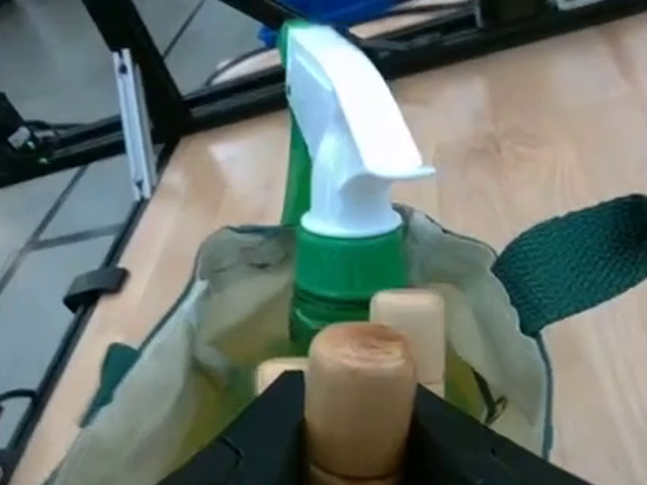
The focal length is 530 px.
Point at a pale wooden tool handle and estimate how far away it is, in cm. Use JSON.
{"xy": [356, 411], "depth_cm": 7.7}
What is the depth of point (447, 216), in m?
0.369
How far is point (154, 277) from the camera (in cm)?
44.9
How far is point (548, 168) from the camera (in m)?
0.365
